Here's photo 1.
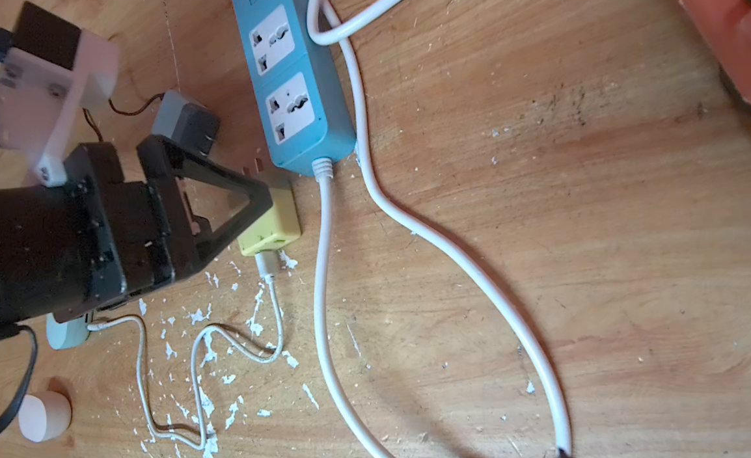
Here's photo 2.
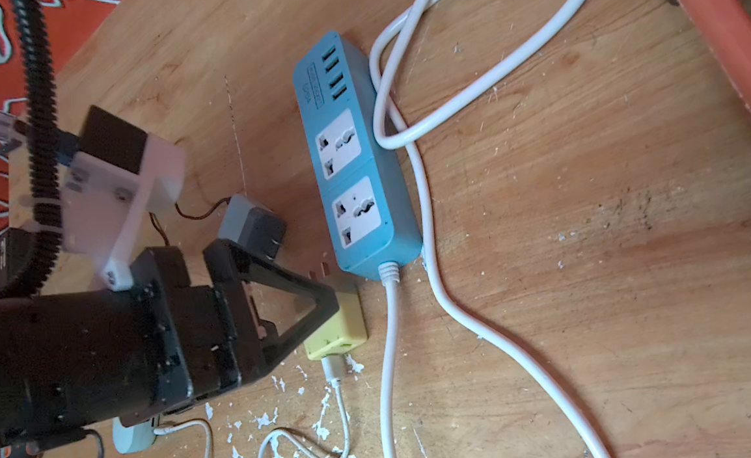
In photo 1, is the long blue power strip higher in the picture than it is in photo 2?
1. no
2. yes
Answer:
2.
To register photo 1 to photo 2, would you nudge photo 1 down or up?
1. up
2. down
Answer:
2.
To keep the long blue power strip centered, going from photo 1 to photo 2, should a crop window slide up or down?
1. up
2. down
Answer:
2.
